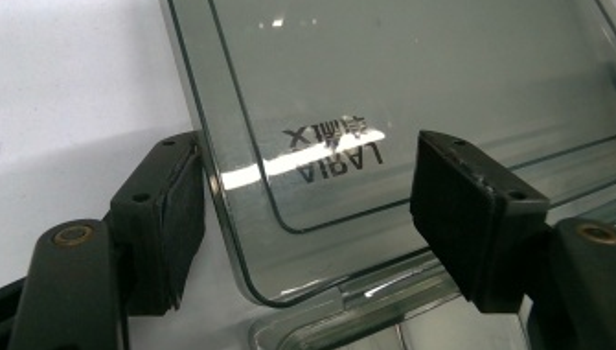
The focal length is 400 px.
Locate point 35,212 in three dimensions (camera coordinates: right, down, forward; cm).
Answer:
(-6.5, 0.9, 9.1)

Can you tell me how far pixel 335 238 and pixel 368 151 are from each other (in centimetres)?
3.1

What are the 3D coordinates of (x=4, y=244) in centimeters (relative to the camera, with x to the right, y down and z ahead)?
(-7.0, 1.6, 8.8)

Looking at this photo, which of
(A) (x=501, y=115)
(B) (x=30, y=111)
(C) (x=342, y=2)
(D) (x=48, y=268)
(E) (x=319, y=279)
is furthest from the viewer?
(A) (x=501, y=115)

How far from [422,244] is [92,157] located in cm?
9.9

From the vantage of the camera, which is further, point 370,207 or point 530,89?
point 530,89

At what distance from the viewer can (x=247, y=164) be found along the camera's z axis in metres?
0.11

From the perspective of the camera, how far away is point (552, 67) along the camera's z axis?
0.18 m

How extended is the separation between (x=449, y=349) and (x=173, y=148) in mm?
105

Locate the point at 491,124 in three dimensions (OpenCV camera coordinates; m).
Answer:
(0.070, -0.019, 0.155)

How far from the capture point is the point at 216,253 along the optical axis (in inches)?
4.22

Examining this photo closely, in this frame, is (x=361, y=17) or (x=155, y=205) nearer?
(x=155, y=205)

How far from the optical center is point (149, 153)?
94 mm

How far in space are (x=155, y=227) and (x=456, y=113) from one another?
11.8 cm

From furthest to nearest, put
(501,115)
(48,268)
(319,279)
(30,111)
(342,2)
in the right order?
1. (501,115)
2. (342,2)
3. (319,279)
4. (30,111)
5. (48,268)

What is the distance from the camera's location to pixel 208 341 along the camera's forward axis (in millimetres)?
103

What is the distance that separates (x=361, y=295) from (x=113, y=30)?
10.3 centimetres

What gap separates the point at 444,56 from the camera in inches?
5.98

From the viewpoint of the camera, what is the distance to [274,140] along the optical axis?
11.8 centimetres

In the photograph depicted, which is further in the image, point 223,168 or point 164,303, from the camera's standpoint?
point 223,168

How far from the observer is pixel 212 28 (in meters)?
0.12

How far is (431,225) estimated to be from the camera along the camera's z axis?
0.292 feet
